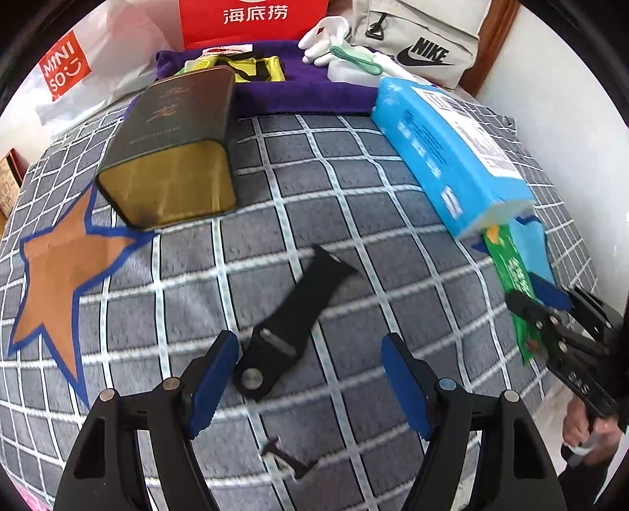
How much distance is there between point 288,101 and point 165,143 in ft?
0.475

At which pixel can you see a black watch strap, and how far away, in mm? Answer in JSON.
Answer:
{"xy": [291, 326], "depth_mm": 124}

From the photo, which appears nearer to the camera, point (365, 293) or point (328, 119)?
point (365, 293)

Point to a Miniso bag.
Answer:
[78,67]

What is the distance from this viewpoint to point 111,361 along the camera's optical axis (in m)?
0.098

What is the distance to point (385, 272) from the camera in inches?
5.70

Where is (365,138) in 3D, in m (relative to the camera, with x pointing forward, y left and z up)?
(0.195, -0.051, 0.124)

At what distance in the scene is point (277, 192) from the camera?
0.158 m

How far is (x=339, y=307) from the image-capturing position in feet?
0.433

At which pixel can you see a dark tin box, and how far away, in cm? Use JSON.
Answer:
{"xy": [173, 149], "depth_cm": 8.9}

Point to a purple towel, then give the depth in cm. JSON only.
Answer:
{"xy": [299, 87], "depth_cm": 17.1}

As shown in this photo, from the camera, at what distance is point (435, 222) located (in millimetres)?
166

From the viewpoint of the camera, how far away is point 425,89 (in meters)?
0.160

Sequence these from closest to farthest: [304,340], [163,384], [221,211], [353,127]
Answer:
[163,384] → [304,340] → [221,211] → [353,127]

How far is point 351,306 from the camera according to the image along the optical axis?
133 mm

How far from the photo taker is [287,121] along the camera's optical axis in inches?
7.54

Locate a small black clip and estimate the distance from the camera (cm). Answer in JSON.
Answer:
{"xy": [287, 458], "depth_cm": 9.7}

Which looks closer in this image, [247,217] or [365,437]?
[365,437]

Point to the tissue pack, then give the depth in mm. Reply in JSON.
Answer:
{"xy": [444, 157], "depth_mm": 141}

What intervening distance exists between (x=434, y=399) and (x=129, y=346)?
0.149m

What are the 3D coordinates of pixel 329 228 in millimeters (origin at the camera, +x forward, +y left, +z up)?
(152, -12, 29)

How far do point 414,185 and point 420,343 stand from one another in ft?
0.416

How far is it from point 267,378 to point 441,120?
0.691ft
